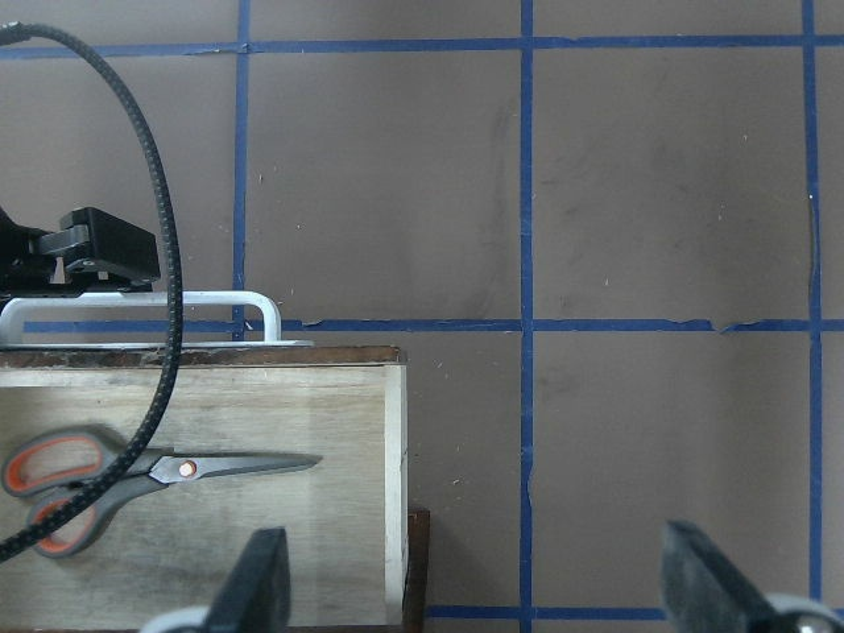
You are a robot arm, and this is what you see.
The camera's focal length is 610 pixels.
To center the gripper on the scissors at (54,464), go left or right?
left
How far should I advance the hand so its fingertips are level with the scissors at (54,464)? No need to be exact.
22 centimeters
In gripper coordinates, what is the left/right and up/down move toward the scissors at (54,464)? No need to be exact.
25 centimeters to the left, then 6 centimeters down
